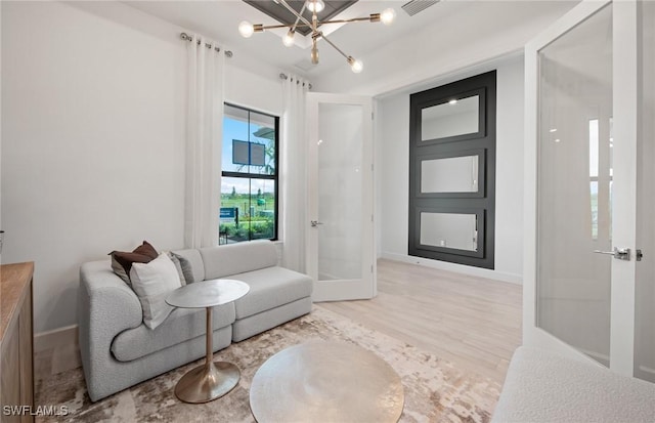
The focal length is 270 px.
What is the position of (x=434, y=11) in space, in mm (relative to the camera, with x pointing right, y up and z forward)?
(1137, 2122, 2906)

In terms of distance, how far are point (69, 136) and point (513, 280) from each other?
5.48m

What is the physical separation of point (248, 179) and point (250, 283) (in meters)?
1.69

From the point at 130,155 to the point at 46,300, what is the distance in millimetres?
1443

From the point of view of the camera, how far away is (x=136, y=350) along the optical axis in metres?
1.75

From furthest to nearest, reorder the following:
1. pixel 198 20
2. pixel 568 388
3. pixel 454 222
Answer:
pixel 454 222, pixel 198 20, pixel 568 388

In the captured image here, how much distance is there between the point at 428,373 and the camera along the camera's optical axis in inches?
75.3

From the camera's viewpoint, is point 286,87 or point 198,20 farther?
point 286,87

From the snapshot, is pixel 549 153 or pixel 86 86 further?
pixel 86 86

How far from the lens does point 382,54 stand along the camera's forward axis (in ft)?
11.9

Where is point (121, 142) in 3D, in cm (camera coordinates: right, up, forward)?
(-201, 67, 266)

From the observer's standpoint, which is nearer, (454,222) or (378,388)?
(378,388)

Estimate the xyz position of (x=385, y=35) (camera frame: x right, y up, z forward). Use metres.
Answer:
(0.71, 2.16, 3.35)

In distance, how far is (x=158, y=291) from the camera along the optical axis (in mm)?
1861

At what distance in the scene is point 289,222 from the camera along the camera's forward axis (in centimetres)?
397

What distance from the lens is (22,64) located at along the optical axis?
7.26ft

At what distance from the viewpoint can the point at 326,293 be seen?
11.1 ft

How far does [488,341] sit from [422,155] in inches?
136

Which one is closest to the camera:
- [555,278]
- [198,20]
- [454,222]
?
[555,278]

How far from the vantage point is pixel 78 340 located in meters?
2.40

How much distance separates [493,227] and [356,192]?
7.79 feet

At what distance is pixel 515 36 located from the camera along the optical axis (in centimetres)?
256

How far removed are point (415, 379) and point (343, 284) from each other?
5.35 feet
